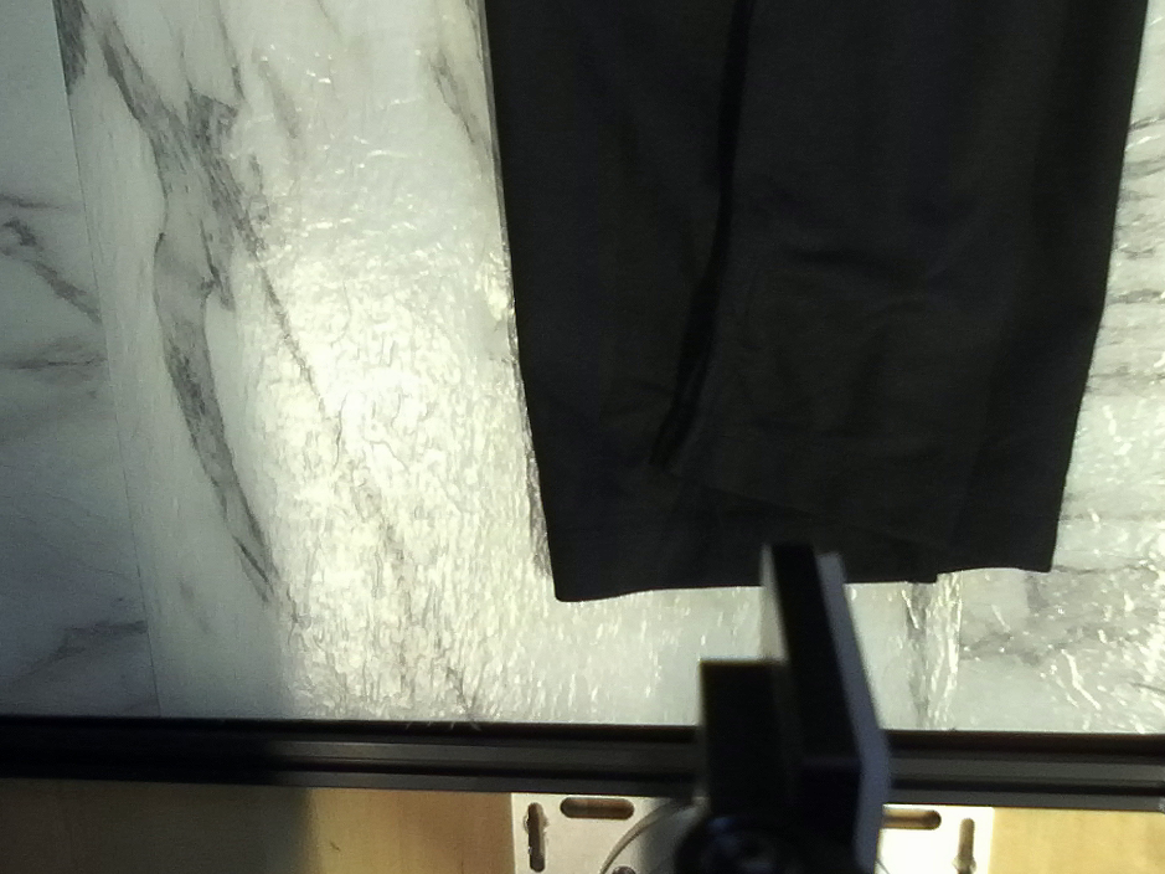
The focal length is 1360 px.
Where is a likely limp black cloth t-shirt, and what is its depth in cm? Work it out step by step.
Pixel: (814, 85)
Endpoints: (510, 252), (1109, 252)
Apparent size = 1109 − 510 = 599 px
Real size ≈ 19.7 cm
Depth = focal length × real size ÷ apparent size = 1360 × 19.7 ÷ 599 = 44.7 cm
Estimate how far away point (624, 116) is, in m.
0.441
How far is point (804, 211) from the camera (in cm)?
44.6
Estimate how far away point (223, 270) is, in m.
0.475
